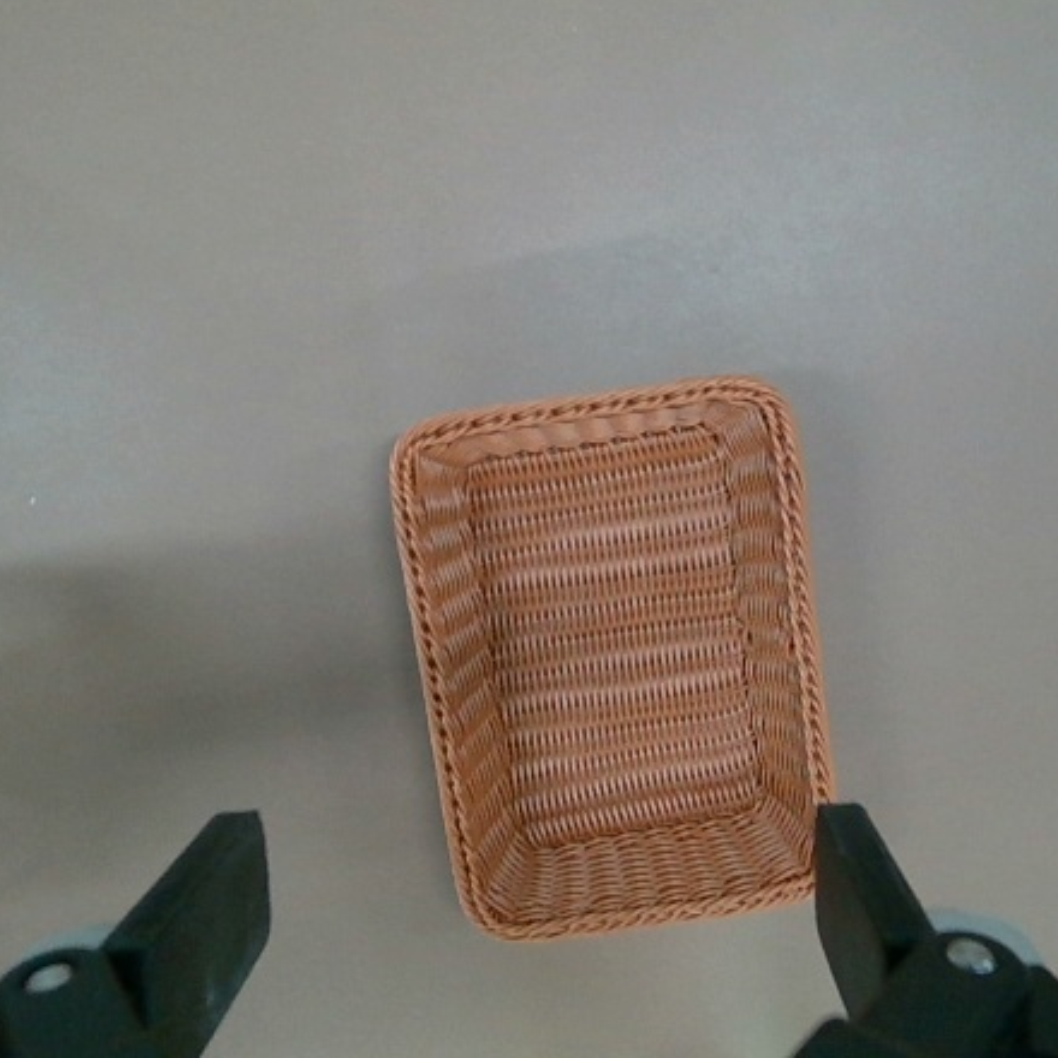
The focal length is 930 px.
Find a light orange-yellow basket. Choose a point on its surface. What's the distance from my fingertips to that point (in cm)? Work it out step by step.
Where the fingertips would meet: pixel (542, 823), depth ≈ 16.4 cm
Light orange-yellow basket: pixel (607, 547), depth ≈ 61.6 cm
Ahead = object depth - fingertip depth = 61.6 - 16.4 = 45.2 cm
Right of the fingertips ≈ 1.3 cm
Down from the fingertips ≈ -1.9 cm
Distance = sqrt(ahead^2 + right^2 + down^2) = sqrt(45.2^2 + 1.3^2 + (-1.9)^2) = 45.3 cm
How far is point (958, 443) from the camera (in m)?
0.61
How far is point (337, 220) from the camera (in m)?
0.59
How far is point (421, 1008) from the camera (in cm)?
65.7
